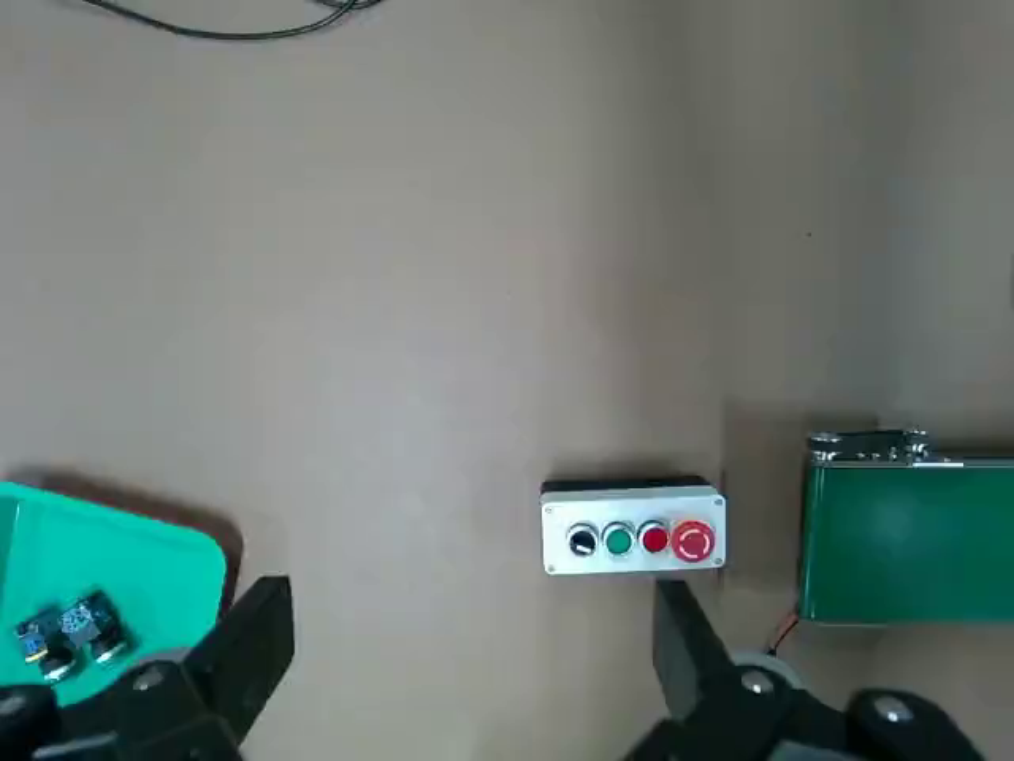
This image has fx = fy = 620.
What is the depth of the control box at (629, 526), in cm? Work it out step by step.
Actual size ≈ 16.9 cm
Opposite edges: (543, 529), (725, 523)
Size in pixels = √((725 - 543)² + (529 - 523)²) = 182 px
Distance from the camera = focal length · actual size / size in pixels = 620 · 16.9 / 182 = 57.6 cm
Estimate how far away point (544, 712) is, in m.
0.673
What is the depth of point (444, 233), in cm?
60.6
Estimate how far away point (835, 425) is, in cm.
62.0
